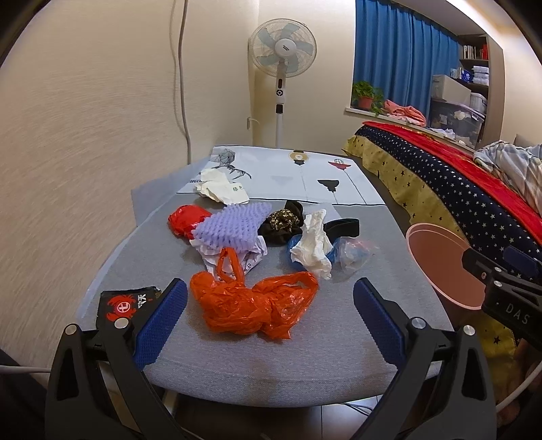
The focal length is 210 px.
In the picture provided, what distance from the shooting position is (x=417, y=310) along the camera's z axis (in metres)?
0.20

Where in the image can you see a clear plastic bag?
(354, 252)

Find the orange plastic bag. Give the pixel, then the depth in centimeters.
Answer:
[250, 306], 17.4 centimeters

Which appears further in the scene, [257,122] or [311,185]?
[257,122]

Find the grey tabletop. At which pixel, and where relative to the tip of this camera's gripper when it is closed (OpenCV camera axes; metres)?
[356,338], offset (0.089, 0.089, 0.050)

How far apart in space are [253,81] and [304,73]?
1.285 feet

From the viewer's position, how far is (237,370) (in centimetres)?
15.2

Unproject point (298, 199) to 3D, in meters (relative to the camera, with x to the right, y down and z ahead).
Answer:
(0.057, -0.044, 0.429)

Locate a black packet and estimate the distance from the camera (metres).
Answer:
(126, 301), 0.186 metres

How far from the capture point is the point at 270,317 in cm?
18.3

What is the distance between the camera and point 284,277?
218 millimetres

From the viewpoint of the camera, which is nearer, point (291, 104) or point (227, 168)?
point (227, 168)

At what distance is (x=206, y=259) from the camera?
10.32 inches

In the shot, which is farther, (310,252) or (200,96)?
(200,96)

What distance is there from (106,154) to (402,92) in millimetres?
2690

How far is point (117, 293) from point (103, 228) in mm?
92

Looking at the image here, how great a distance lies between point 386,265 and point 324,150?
5.075 feet

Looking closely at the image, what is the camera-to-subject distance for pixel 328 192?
0.46m

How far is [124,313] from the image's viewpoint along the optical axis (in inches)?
6.63

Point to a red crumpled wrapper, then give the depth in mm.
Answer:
[184,220], 307 mm

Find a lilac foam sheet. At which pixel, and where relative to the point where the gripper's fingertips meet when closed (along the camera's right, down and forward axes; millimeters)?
[230, 224], offset (-53, -30, 139)

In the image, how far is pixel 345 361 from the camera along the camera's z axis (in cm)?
16.0

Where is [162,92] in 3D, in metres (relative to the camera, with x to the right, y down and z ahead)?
(-0.209, -0.246, 0.304)
